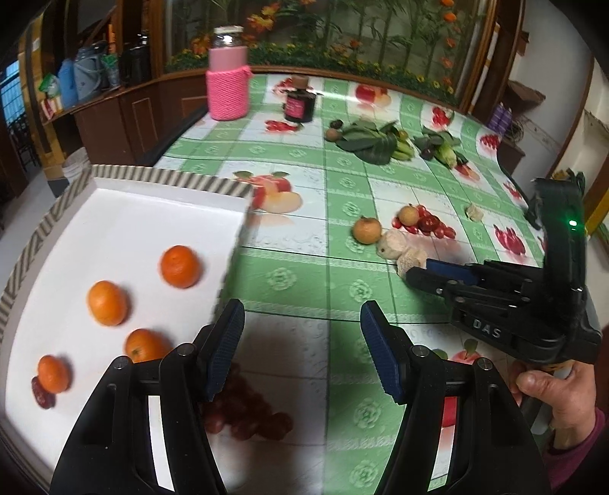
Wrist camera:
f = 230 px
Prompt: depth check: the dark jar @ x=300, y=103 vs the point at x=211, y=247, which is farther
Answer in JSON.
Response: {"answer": "dark jar @ x=300, y=103"}

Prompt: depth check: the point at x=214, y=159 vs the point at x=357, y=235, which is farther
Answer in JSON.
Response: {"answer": "point at x=214, y=159"}

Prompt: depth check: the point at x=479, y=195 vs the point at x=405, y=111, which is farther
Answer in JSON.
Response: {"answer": "point at x=405, y=111"}

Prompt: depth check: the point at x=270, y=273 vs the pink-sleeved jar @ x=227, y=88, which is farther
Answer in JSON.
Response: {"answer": "pink-sleeved jar @ x=227, y=88"}

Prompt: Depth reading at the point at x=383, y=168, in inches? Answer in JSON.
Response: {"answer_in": 12.7}

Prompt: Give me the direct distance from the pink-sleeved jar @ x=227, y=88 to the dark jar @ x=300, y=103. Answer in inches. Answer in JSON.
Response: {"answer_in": 5.2}

